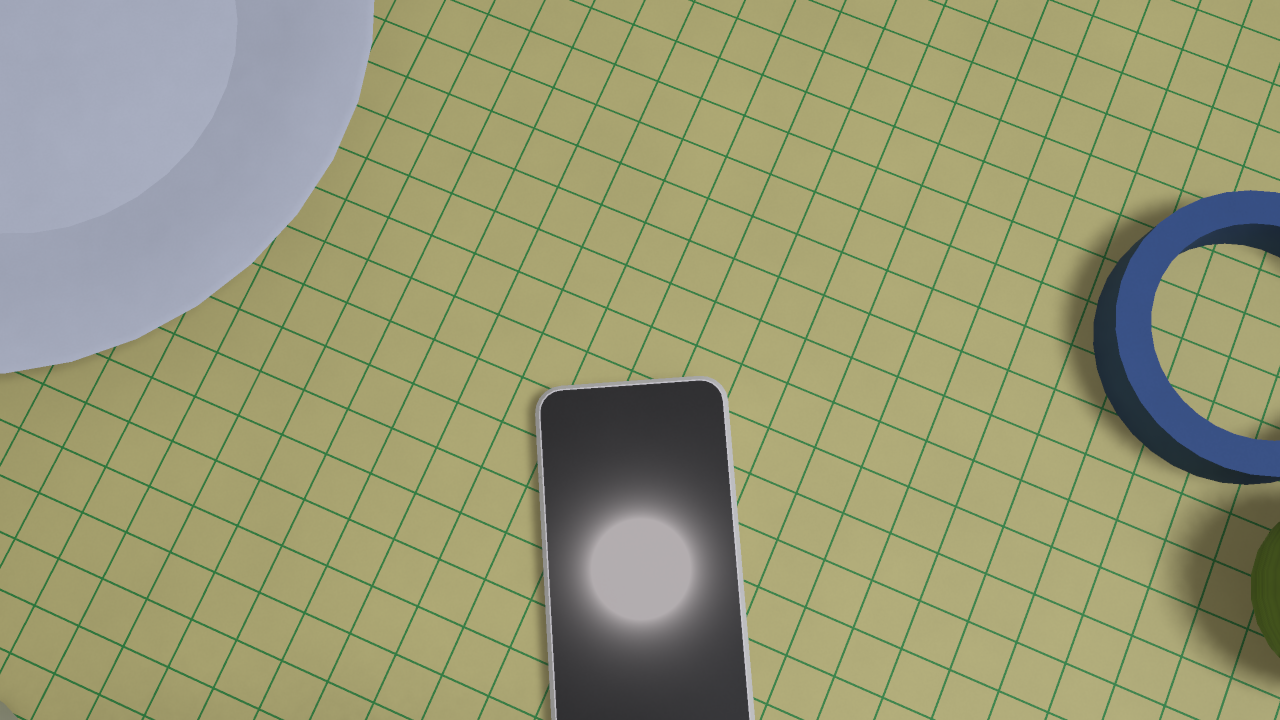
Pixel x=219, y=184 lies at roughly 0.476m from the camera.
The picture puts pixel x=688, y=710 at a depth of 0.437m.
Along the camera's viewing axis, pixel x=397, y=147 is 0.489m out.
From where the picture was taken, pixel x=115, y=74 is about 0.493m away.
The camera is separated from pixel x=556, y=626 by 0.444m.
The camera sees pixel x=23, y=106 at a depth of 0.491m.
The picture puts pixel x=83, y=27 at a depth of 0.497m.
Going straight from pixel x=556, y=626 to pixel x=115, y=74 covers 0.266m.
